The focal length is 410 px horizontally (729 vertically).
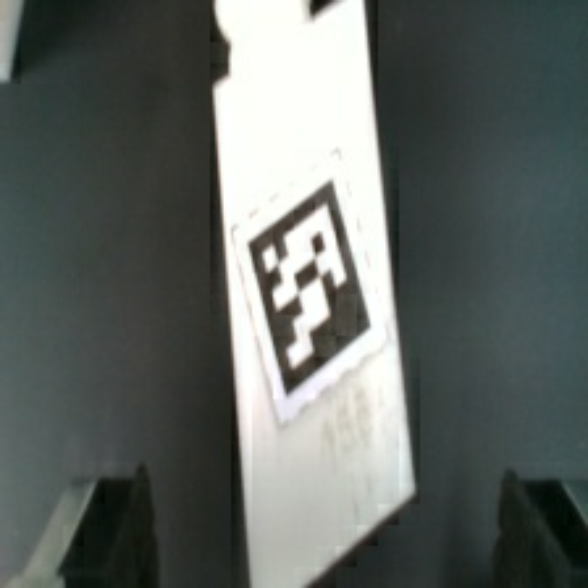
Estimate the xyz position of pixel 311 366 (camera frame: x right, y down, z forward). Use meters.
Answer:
(0.003, 0.009, 0.085)

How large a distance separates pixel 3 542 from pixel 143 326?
1.89 inches

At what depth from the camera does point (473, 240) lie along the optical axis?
0.126 metres

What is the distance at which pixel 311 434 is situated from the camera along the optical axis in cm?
8.4

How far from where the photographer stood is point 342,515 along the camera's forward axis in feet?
0.273

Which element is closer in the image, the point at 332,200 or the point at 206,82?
the point at 332,200

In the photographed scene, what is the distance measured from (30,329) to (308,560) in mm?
86

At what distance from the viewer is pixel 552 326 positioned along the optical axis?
0.414 feet

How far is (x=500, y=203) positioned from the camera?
128mm

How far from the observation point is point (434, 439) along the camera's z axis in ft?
0.397

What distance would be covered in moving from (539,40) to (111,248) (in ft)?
0.446

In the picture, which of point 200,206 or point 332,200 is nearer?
point 332,200

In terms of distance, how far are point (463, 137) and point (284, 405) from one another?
0.080 meters

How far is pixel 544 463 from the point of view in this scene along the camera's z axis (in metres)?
0.123

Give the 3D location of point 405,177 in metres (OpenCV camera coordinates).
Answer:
(0.033, -0.019, 0.126)

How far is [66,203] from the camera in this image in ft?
0.388

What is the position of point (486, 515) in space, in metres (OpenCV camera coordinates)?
(0.055, 0.037, 0.121)

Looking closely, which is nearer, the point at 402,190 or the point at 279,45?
the point at 279,45

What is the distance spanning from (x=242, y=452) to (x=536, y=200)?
102 mm

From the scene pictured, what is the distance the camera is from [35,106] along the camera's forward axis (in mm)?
119

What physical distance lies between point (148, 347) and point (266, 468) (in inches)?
1.98
